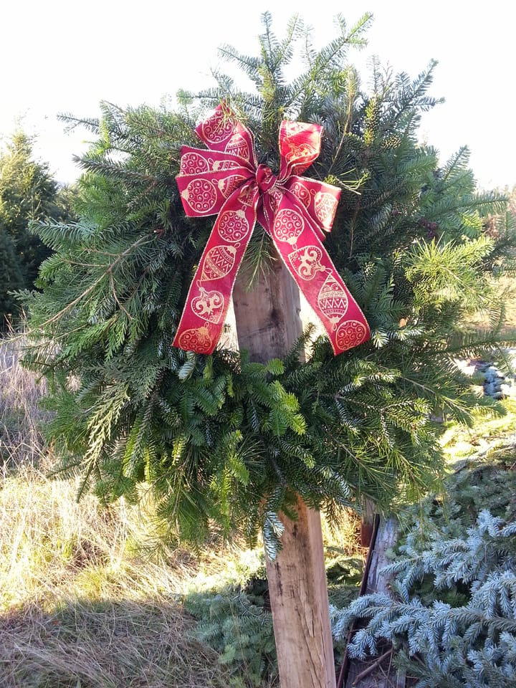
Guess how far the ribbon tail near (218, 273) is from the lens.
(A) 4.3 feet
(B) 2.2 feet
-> A
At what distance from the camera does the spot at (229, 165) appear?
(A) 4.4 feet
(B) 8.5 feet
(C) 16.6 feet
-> A
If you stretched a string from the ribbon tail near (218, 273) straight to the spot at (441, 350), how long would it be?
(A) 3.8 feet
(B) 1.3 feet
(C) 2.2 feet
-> B
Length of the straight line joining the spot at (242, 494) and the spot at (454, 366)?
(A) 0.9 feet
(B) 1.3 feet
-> B
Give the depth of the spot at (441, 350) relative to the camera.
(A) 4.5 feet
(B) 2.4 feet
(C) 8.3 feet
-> A
